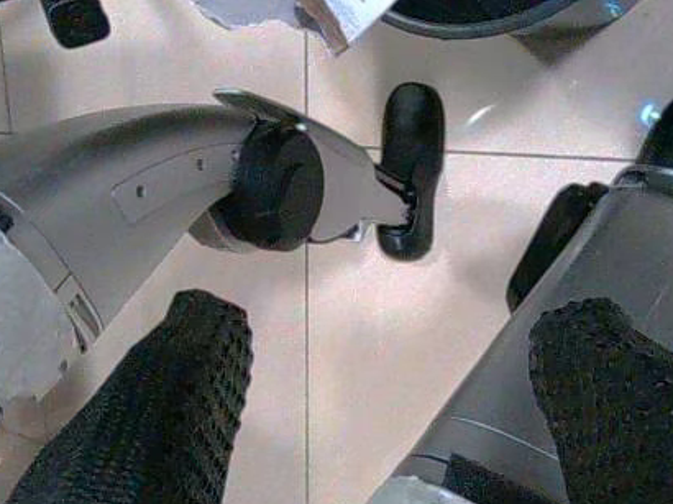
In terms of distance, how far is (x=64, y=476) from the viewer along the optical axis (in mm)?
64

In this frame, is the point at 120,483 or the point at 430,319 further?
the point at 430,319

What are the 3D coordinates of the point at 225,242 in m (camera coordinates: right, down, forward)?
(-0.068, -0.006, 0.406)

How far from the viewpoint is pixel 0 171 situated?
255 mm

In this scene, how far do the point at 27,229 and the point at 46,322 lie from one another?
0.119 ft

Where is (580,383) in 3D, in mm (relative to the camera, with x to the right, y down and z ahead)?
(33, 18, 88)

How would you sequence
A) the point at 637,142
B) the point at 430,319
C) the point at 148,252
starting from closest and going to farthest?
the point at 148,252
the point at 637,142
the point at 430,319

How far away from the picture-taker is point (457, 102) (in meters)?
0.657

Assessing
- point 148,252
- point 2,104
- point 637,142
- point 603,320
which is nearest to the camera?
point 603,320

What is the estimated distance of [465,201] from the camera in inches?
26.59

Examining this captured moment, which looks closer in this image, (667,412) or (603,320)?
(667,412)

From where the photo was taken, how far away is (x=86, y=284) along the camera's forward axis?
269 mm

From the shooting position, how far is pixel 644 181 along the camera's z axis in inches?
13.03

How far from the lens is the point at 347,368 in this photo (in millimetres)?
787

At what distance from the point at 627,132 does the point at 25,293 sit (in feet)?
1.729

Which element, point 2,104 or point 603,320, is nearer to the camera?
point 603,320

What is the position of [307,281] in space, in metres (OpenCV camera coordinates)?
(-0.033, 0.036, 0.786)

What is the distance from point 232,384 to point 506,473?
0.081 m

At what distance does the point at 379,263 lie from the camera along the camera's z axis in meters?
0.736

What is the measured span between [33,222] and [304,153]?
7.55 inches

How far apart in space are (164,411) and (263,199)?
31.0cm

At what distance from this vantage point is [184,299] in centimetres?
10.2

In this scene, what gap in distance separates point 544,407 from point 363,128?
632 mm
